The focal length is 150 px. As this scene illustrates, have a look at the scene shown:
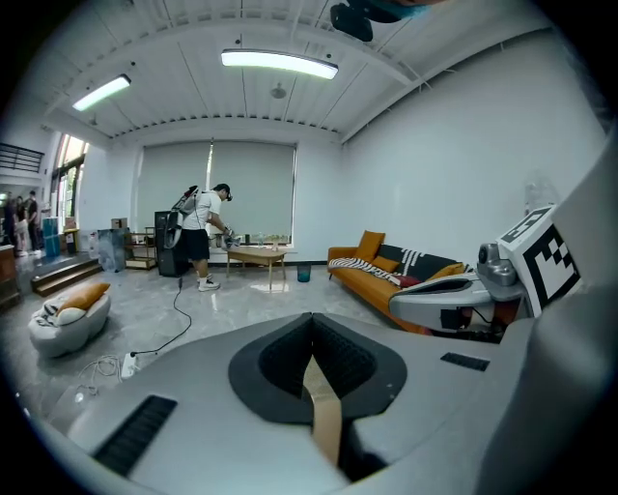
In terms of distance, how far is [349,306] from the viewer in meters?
1.531

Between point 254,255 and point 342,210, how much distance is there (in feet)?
6.902

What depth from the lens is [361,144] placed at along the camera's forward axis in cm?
237.6

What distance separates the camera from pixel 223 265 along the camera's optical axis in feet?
8.481

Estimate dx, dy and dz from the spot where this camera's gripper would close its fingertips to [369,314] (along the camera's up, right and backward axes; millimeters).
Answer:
(-676, 599, -1259)

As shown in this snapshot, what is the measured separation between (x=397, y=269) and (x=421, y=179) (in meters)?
1.097

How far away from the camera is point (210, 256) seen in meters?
2.471

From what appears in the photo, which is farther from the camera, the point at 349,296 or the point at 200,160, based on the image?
the point at 200,160

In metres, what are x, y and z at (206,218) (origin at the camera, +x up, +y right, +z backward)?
(0.326, -1.295, -1.580)

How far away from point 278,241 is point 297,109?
255.4 centimetres

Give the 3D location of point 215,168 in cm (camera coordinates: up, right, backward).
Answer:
(148.7, -186.2, -239.8)

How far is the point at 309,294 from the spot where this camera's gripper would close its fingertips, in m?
1.793

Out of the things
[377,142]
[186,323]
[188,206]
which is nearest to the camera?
[186,323]

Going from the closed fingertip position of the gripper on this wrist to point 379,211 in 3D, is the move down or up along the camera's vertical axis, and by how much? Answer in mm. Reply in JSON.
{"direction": "up", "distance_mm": 556}

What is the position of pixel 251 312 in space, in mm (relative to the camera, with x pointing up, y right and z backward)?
(-680, -585, -1317)

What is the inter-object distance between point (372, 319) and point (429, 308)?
4.756ft

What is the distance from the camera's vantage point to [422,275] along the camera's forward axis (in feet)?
4.201

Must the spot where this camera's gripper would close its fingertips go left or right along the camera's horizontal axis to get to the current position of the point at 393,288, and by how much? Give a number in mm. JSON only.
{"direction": "right", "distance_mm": 720}

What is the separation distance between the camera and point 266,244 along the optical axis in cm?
296.4

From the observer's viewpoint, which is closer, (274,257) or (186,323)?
(186,323)

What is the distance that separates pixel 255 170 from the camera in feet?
8.684

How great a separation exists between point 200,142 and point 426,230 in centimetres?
407.4

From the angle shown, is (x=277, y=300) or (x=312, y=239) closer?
(x=277, y=300)

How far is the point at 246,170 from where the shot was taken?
259.5 cm

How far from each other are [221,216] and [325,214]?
6.968 feet

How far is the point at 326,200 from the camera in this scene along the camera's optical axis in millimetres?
3014

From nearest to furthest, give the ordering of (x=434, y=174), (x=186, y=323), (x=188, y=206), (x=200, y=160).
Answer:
(x=186, y=323) → (x=434, y=174) → (x=188, y=206) → (x=200, y=160)
